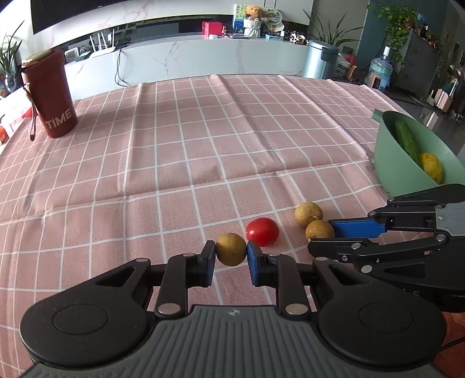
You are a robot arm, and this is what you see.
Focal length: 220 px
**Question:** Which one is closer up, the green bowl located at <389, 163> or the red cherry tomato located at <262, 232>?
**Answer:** red cherry tomato

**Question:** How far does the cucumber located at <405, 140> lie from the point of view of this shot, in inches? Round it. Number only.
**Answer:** 10

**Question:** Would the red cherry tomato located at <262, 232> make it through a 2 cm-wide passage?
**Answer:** nope

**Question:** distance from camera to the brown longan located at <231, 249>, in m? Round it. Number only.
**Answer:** 0.14

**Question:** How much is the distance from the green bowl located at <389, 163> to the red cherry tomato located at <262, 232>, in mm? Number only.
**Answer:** 189

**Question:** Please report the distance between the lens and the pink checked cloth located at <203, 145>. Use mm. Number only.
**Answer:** 283

